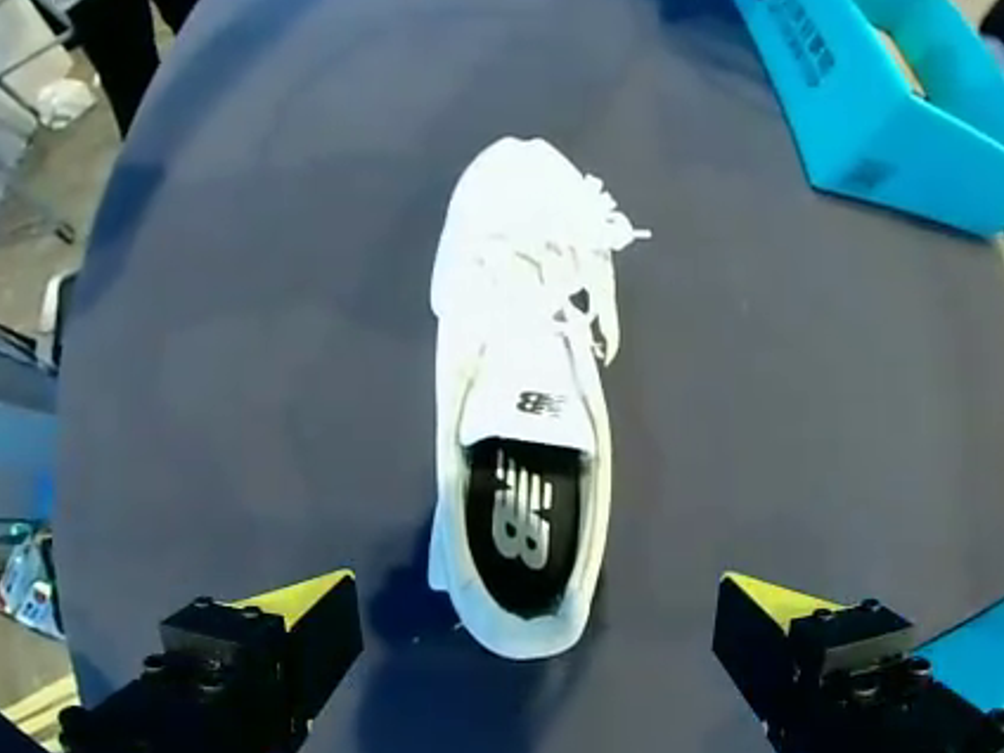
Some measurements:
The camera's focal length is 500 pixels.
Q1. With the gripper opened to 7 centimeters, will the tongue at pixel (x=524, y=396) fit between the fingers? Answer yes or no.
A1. yes

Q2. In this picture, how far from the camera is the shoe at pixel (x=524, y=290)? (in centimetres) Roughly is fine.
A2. 22

